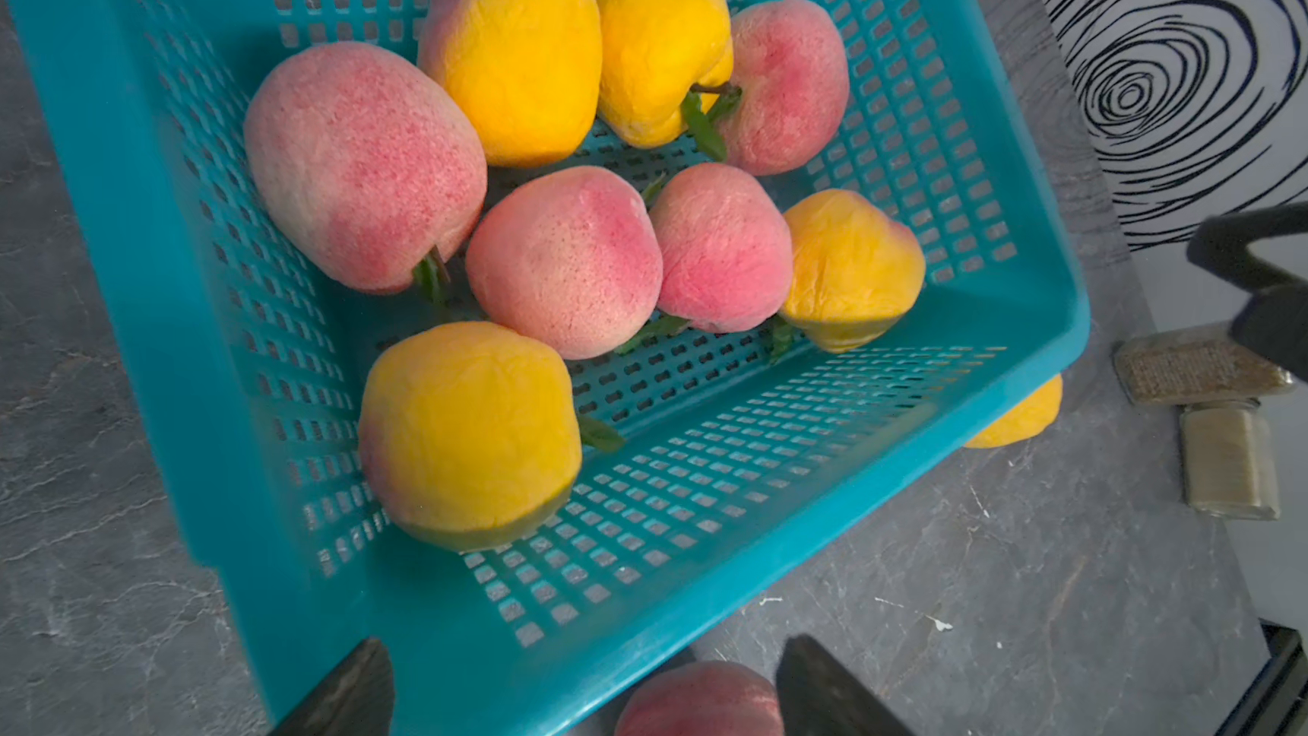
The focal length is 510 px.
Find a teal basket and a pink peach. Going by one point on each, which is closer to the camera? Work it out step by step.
Teal basket: at (940, 138), depth: about 26.6 cm
Pink peach: at (368, 160), depth: about 14.8 cm
Depths: 14.8 < 26.6
Closer: pink peach
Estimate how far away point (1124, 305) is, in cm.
47.1
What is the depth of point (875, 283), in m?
0.241
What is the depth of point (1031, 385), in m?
0.214
